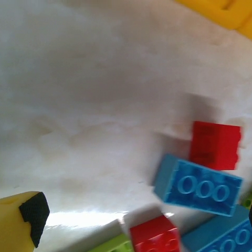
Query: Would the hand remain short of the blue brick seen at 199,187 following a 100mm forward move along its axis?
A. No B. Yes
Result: A. No
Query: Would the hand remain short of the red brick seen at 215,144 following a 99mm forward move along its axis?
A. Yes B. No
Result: B. No
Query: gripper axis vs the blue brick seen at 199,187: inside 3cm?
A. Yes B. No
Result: B. No
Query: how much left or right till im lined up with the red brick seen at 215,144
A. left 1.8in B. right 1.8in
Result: B. right 1.8in
